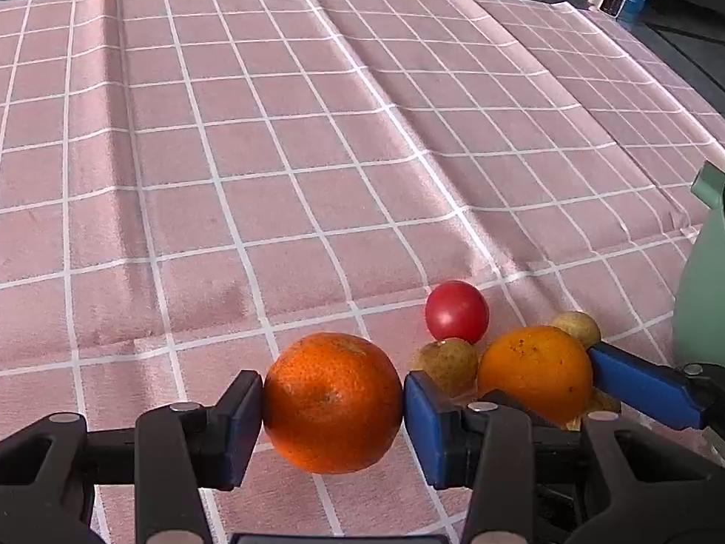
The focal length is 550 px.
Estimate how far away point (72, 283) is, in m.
0.21
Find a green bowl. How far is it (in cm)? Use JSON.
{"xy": [720, 325], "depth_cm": 19.5}
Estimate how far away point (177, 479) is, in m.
0.07
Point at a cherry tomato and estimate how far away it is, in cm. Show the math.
Location: (456, 308)
Opposite edges: (424, 308), (489, 314)
Size in pixels = sqrt((489 - 424)^2 + (314 - 308)^2) = 65 px
Actual size ≈ 2.7 cm
Distance from the camera = focal length * actual size / size in pixels = 550 * 2.7 / 65 = 22.8 cm
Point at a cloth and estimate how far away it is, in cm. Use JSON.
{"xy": [99, 201], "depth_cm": 24.5}
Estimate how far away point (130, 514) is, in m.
0.16
